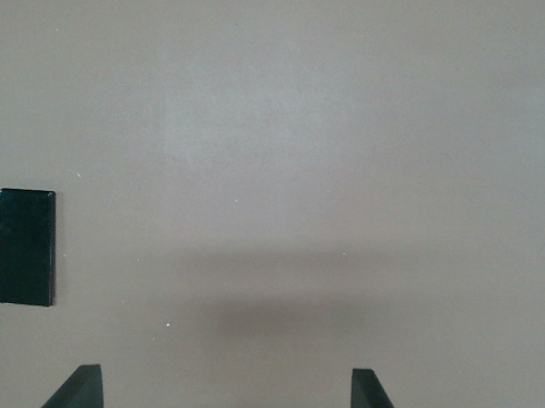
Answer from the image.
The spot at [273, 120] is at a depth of 55.5 cm.
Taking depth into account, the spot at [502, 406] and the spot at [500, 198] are 29.6 cm apart.
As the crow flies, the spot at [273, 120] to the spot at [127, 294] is 30.6 cm.
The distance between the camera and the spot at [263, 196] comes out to 56.2 cm.
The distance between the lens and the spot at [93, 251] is 56.3 cm.
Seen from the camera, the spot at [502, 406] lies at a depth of 59.0 cm.
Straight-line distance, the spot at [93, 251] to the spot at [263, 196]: 24.3 cm.
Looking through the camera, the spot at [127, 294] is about 56.7 cm away.
